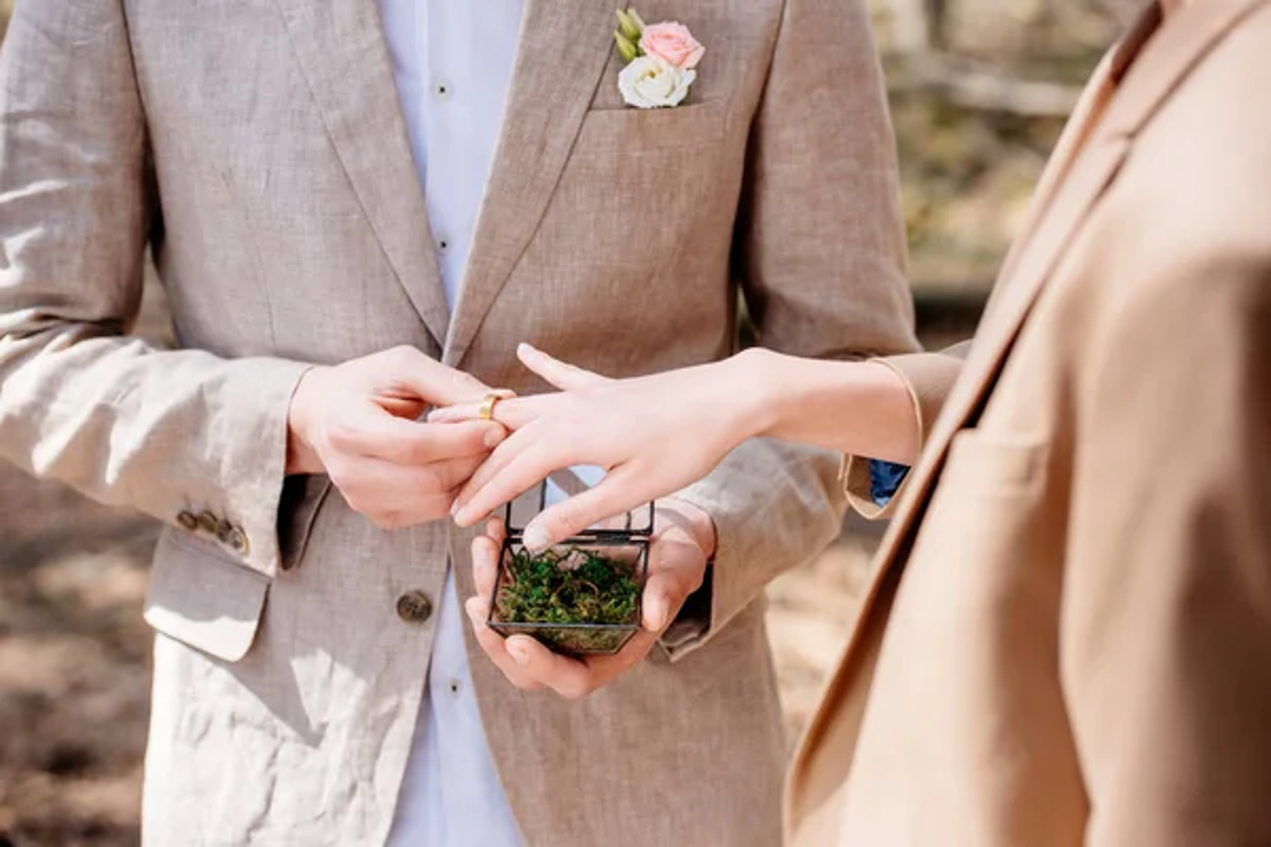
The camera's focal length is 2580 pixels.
Q: Quick check: width of the glass ring box seen at (573, 579)? I need it in centimetres. A rough figure will do.
A: 9
Q: What's the camera depth reading for the glass ring box seen at (573, 579)? I need it in centimetres. A rough figure will do.
A: 127
